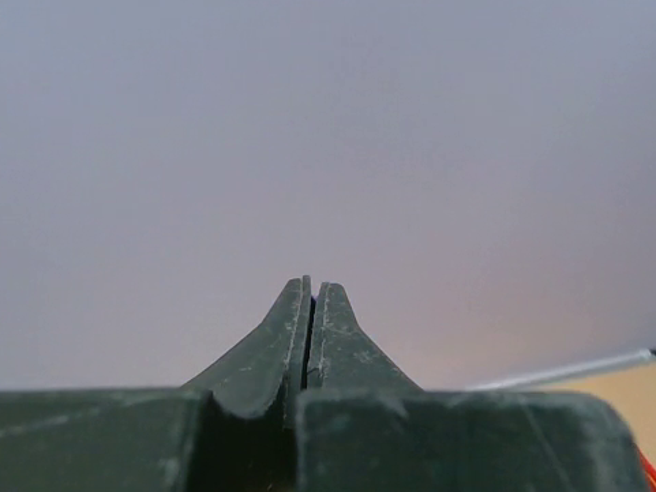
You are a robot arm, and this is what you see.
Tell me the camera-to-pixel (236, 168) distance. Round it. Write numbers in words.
Sixty-four centimetres.
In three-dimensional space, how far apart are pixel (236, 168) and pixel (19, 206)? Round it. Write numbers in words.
Twenty-four centimetres.
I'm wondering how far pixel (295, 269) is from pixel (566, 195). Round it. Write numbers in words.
Forty-two centimetres.
